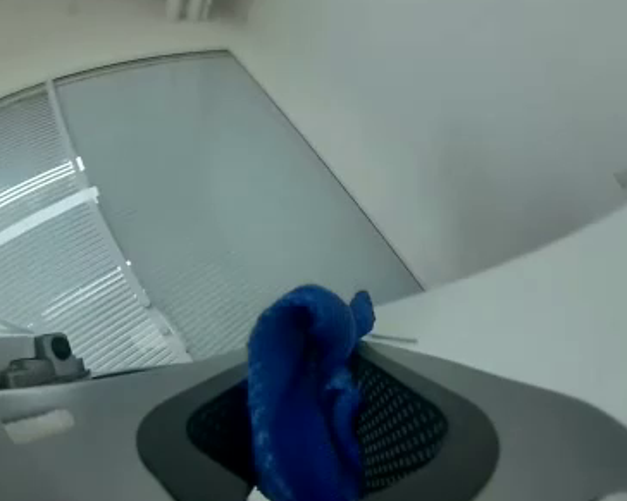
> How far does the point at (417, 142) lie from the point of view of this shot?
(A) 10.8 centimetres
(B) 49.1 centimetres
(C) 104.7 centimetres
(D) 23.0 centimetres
(C)
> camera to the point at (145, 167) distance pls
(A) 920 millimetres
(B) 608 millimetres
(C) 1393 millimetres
(A)
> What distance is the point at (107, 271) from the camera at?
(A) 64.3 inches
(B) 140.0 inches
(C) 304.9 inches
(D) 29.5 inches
(D)
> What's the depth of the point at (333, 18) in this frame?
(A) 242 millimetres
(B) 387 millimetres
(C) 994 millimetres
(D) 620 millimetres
(C)
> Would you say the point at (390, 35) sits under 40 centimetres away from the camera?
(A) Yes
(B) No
(B)
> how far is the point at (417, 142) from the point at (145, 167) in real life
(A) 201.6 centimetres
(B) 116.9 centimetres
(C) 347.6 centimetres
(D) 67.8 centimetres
(B)
